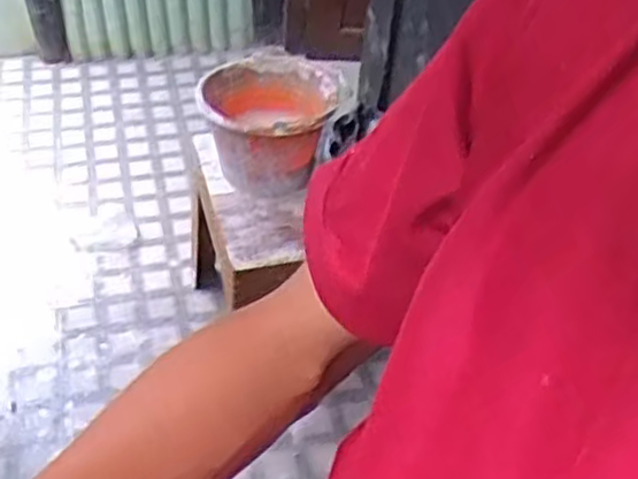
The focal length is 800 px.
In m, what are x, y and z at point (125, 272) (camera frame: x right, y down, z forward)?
(-0.481, 0.082, 1.964)

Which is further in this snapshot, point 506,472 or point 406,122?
point 406,122

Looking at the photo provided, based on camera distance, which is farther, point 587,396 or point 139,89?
point 139,89

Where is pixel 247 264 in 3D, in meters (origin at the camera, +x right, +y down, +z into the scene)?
(-0.132, 0.046, 1.473)

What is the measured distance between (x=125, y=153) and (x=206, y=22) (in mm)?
532

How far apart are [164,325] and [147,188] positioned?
18.32 inches

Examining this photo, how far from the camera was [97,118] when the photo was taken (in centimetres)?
228.5

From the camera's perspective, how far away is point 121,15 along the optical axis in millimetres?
2197

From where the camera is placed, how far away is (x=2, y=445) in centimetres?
159.4

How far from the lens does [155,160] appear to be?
225.6 centimetres

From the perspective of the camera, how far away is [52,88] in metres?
2.311

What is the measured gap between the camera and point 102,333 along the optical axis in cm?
181.5

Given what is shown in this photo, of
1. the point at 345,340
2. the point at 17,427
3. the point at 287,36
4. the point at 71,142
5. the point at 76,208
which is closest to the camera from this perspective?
the point at 345,340

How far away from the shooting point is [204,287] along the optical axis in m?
1.986

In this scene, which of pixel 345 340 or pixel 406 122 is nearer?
pixel 406 122

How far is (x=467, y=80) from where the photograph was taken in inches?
11.69

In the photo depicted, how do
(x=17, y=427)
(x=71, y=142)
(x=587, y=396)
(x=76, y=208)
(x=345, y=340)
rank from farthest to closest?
(x=71, y=142)
(x=76, y=208)
(x=17, y=427)
(x=345, y=340)
(x=587, y=396)

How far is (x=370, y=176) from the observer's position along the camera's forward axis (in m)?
0.351

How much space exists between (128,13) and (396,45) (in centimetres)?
88.5

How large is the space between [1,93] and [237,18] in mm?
741

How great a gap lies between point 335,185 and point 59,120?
6.700 ft

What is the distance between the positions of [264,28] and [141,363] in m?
1.223

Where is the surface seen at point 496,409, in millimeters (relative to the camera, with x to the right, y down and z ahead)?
(57, 54, 260)
